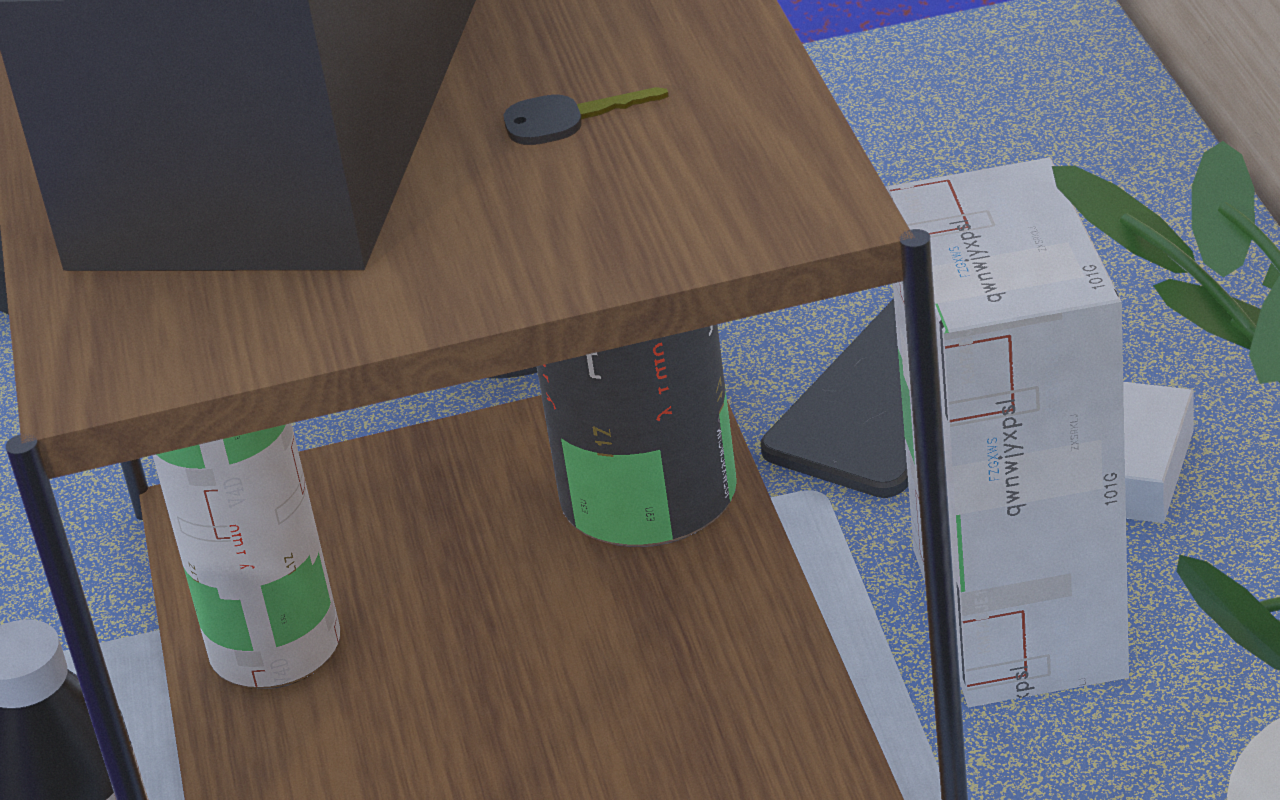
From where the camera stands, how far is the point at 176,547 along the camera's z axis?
1209 millimetres

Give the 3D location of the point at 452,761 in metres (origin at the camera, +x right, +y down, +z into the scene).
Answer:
(-0.071, 0.136, 1.086)

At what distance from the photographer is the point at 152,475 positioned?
1.275 m

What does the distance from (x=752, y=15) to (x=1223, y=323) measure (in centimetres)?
18.3

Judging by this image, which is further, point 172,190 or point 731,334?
point 731,334

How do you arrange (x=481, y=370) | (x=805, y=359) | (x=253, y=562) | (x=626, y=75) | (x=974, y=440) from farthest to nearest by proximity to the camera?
(x=805, y=359) → (x=253, y=562) → (x=974, y=440) → (x=626, y=75) → (x=481, y=370)

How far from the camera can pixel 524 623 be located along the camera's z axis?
1.145 m

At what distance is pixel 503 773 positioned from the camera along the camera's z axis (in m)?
1.078

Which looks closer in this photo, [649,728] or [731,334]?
[649,728]

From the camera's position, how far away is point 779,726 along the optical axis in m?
1.081

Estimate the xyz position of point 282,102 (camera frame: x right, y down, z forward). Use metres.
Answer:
(-0.100, -0.083, 0.803)

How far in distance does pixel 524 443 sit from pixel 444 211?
0.391 m

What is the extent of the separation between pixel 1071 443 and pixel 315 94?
0.349m

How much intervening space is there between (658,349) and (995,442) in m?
0.153

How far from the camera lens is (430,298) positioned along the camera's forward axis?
82.0cm

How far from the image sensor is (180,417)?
0.794 metres

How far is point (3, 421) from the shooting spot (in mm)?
1321
